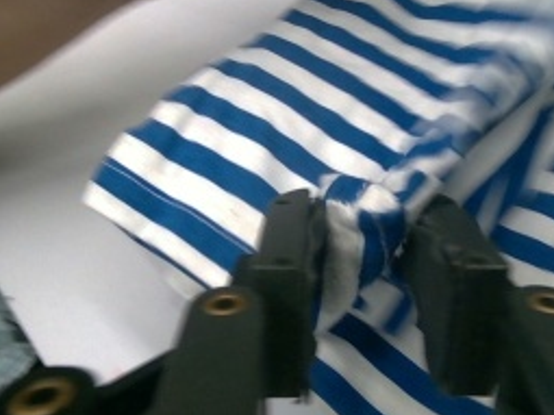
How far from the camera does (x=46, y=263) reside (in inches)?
8.75

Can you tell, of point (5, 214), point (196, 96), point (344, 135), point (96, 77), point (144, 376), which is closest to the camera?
point (144, 376)

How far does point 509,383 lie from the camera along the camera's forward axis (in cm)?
6.8

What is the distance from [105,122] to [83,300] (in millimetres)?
110

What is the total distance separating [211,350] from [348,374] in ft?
0.32

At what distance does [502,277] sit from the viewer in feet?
0.23

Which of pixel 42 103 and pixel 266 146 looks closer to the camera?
pixel 266 146

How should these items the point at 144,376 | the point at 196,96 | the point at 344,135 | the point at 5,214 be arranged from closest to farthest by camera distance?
the point at 144,376 < the point at 344,135 < the point at 196,96 < the point at 5,214

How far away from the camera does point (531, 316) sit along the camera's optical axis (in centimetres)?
6.5

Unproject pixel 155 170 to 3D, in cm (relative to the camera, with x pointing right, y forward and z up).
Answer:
(-4.4, 17.8, 1.4)

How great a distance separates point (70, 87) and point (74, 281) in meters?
0.15

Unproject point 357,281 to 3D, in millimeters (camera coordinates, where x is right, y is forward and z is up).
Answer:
(18, 103, -16)

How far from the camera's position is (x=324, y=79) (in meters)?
0.18

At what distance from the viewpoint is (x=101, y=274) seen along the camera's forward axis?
0.21 meters

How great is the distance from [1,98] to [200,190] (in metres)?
0.23

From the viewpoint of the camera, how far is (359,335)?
0.489 feet

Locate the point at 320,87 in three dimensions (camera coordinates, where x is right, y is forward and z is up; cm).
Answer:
(1.7, 18.1, 4.6)

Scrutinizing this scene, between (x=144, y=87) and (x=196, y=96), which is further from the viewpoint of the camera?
(x=144, y=87)

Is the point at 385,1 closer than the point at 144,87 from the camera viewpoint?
Yes

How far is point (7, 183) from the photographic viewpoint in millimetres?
267

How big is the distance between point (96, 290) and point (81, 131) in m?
0.11

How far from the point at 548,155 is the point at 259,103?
10.8 cm

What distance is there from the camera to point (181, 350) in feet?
0.20
